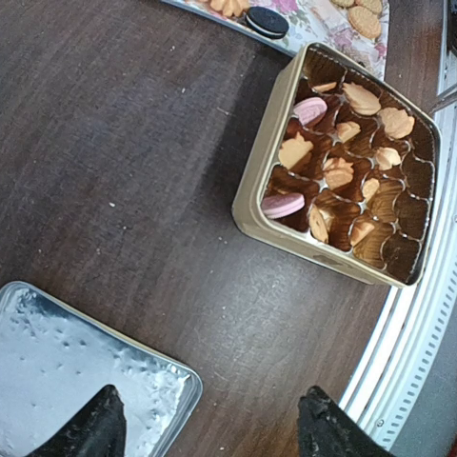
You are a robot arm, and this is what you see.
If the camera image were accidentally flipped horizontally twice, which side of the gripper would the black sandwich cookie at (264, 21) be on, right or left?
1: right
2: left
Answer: 1
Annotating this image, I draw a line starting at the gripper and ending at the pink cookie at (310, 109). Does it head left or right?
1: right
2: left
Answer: 1
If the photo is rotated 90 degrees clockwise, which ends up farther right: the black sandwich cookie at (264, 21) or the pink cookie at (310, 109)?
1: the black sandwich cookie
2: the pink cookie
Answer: 1
